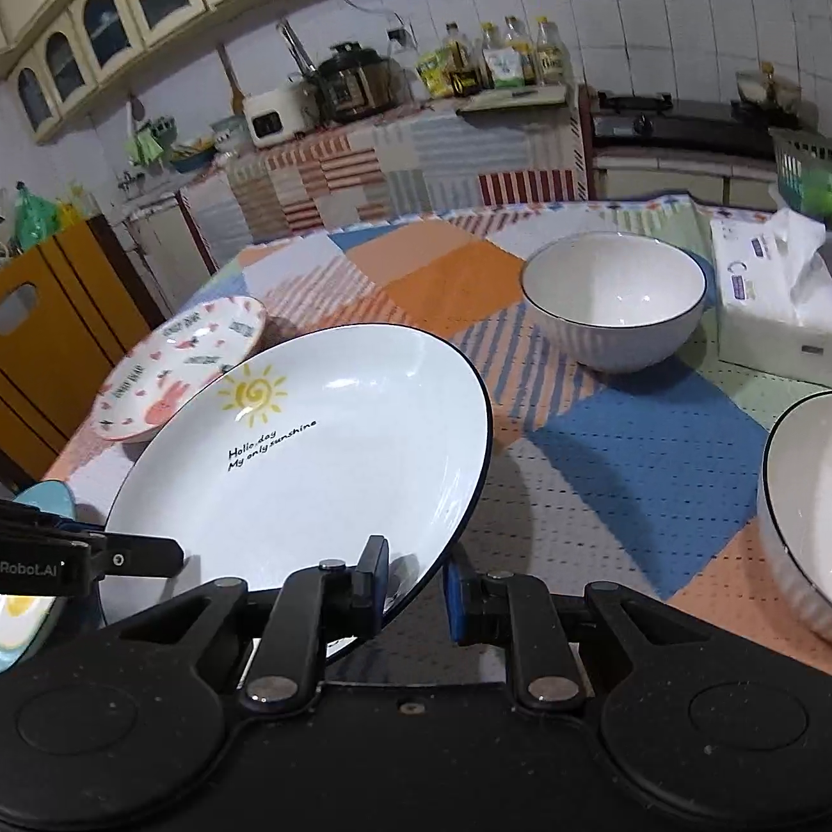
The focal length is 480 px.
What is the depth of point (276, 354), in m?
0.249
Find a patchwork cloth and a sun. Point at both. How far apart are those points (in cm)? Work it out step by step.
Patchwork cloth: pixel (626, 478), depth ≈ 23.3 cm
Sun: pixel (256, 394), depth ≈ 24.8 cm
Gap in the image plane ≈ 20.2 cm
Depth gap = 24.8 - 23.3 = 1.5 cm
Distance = √(gap in the image plane² + depth gap²) = √(20.2² + 1.5²) = 20.3 cm
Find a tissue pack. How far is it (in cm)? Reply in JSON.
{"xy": [782, 319], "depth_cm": 21.5}
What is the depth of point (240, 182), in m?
1.322
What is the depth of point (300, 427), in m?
0.233
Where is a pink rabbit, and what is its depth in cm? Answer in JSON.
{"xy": [170, 397], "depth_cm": 40.8}
